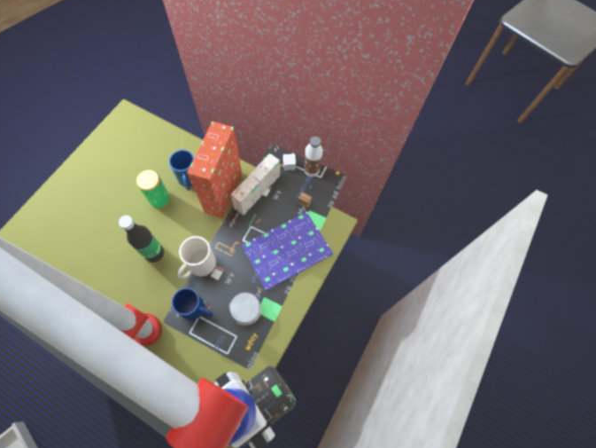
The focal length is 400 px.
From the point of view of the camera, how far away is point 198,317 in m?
1.071

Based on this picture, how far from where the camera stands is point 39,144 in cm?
224.9

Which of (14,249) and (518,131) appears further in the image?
(518,131)

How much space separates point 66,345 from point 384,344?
1.226 meters

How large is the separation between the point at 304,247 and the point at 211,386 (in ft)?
2.447

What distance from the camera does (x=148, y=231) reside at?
1018 mm

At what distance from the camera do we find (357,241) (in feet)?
6.828

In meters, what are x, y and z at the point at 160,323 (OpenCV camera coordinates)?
(-0.368, 0.265, 1.056)

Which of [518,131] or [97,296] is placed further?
[518,131]

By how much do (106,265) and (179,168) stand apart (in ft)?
1.186

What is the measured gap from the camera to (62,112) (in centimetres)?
234.2

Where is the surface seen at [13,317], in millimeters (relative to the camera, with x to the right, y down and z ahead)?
(-284, 93, 386)

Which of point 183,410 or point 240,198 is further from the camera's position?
point 240,198

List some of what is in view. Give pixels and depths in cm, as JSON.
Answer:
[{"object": "mug", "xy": [188, 303], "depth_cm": 108.6}, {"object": "box", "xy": [256, 184], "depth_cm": 113.9}, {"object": "book", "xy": [287, 250], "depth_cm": 115.0}, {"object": "bottle", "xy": [142, 239], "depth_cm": 99.7}]

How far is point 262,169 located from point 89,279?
58.5 cm

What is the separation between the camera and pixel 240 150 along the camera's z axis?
196.0 centimetres

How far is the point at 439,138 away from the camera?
2348mm

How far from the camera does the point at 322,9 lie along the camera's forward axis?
3.396 feet
